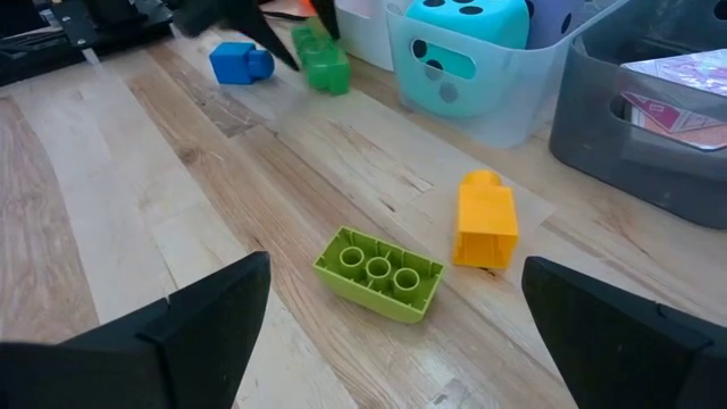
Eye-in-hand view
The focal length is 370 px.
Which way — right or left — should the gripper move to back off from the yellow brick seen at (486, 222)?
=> left
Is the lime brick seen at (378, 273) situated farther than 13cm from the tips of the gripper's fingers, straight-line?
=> no
